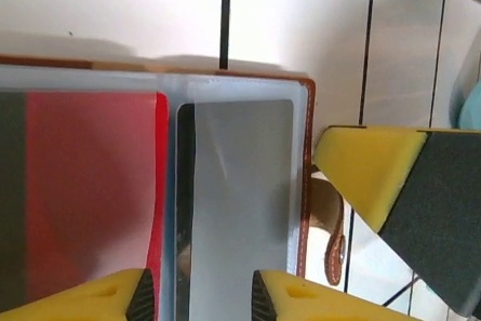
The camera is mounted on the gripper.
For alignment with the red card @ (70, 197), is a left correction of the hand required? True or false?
True

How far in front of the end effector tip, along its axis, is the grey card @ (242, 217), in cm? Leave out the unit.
5

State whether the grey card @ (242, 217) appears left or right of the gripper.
right

